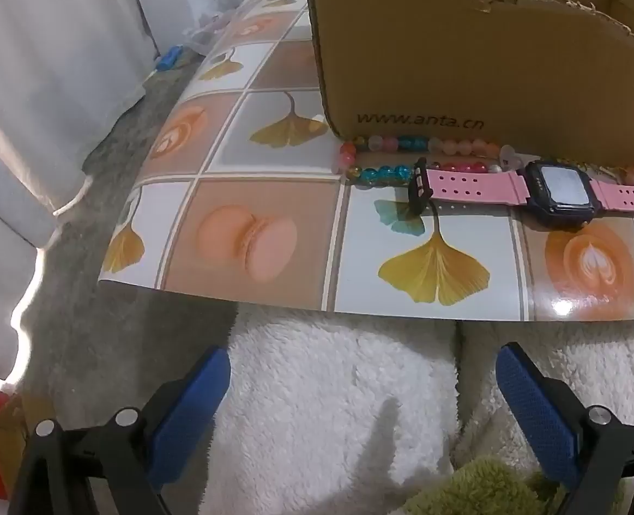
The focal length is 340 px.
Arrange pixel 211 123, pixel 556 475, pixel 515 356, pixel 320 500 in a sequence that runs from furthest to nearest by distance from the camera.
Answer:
1. pixel 211 123
2. pixel 320 500
3. pixel 515 356
4. pixel 556 475

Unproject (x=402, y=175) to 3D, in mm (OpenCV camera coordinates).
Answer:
(46, -46, 176)

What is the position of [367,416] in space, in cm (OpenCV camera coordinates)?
(2.2, 7.6, 14.5)

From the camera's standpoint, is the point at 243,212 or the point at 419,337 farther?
the point at 243,212

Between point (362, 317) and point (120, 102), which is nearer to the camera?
point (362, 317)

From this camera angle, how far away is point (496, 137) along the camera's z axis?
171 millimetres

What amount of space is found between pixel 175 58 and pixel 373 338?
168.2cm

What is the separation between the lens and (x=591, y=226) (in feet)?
0.472

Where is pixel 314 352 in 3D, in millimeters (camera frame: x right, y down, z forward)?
(-2, 46, 157)

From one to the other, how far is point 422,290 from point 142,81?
5.503ft

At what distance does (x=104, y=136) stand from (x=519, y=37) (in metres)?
1.448

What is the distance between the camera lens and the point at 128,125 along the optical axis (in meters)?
1.116

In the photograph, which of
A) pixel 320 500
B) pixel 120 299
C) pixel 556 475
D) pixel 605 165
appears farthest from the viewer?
pixel 120 299

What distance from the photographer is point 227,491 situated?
0.143 metres

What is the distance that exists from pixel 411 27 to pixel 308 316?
150mm

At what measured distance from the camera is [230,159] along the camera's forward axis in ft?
0.724

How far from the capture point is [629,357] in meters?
0.116

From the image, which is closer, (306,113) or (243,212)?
(243,212)

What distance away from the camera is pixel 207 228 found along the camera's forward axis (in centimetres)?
19.2

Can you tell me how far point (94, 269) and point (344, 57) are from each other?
945 millimetres

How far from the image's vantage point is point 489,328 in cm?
14.2

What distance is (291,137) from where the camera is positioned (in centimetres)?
22.2

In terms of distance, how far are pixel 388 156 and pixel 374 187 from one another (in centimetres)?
2.6
